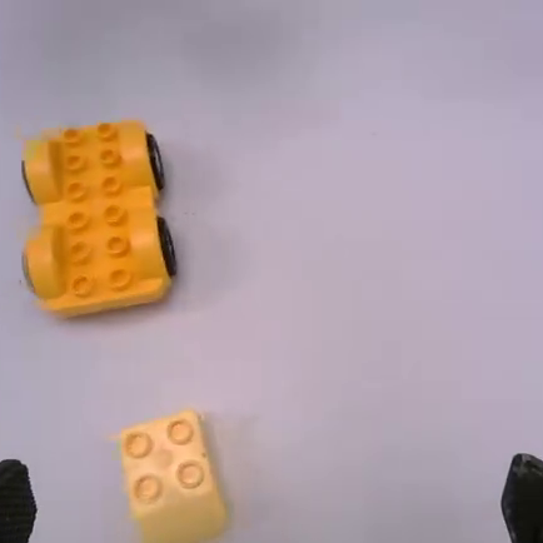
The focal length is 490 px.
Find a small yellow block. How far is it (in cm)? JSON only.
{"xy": [179, 512], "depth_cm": 17.1}
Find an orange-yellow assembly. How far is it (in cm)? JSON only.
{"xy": [99, 253], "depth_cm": 21.2}
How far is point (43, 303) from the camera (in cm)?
20.7
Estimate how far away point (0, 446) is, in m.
0.20
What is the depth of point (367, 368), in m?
0.21
